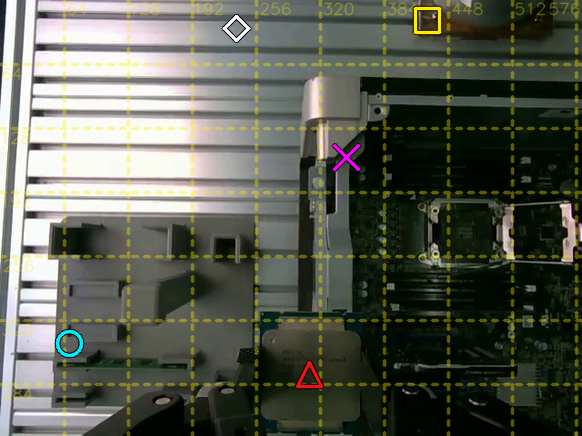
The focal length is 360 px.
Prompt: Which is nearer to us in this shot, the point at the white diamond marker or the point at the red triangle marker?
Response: The point at the red triangle marker.

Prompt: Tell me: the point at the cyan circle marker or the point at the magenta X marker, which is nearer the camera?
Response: The point at the magenta X marker.

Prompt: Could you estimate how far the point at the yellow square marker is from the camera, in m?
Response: Approximately 0.418 metres.

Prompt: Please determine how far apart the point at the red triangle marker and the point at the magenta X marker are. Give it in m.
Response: Approximately 0.157 metres.

